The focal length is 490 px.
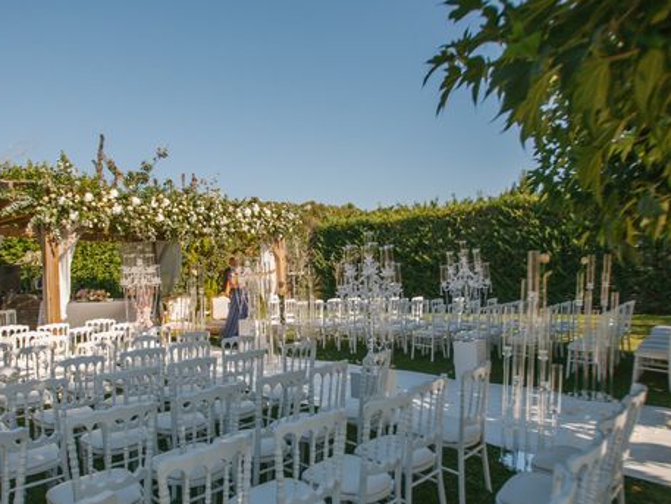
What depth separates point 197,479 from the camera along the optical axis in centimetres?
307

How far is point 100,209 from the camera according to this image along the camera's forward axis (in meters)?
8.73

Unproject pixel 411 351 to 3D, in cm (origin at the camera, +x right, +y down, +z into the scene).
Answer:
(145, 194, 926)

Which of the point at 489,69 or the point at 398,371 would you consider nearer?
the point at 489,69

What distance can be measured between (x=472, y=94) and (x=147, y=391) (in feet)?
12.9

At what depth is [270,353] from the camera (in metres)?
7.60

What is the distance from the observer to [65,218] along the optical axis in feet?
27.5

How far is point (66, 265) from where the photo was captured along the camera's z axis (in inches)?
361

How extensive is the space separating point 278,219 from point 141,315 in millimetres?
3730

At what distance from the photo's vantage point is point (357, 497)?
2602 mm

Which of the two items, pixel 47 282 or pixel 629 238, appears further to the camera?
pixel 47 282

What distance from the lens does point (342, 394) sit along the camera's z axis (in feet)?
11.7

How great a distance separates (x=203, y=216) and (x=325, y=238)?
8.52 m

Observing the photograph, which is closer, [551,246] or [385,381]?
[385,381]

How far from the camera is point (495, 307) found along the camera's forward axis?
318 inches

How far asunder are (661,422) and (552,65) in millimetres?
5296

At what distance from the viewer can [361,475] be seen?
253 cm

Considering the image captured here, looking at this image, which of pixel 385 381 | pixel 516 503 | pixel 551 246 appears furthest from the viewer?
pixel 551 246

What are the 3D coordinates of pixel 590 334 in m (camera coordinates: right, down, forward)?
(3.20, 1.05, 6.20)

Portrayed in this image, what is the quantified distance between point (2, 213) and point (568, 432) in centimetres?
883

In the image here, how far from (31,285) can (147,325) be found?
7.39m

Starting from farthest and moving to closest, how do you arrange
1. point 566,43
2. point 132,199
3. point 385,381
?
1. point 132,199
2. point 385,381
3. point 566,43

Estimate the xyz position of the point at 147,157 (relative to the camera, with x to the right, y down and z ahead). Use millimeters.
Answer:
(-3811, -1871, 9830)
